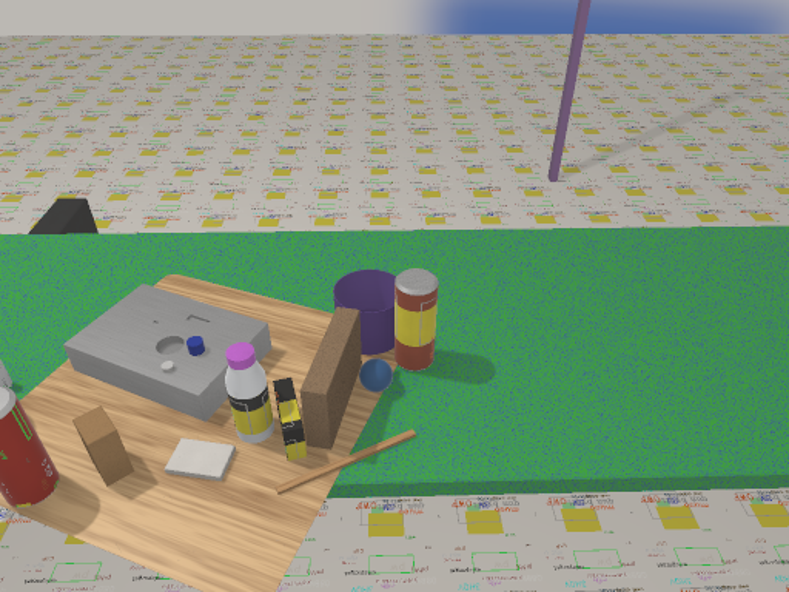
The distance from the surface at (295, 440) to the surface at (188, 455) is 0.124 metres.
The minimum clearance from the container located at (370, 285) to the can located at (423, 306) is 0.006 metres.
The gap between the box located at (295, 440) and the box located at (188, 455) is 0.054 metres.
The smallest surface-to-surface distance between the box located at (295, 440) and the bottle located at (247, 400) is 0.007 metres.
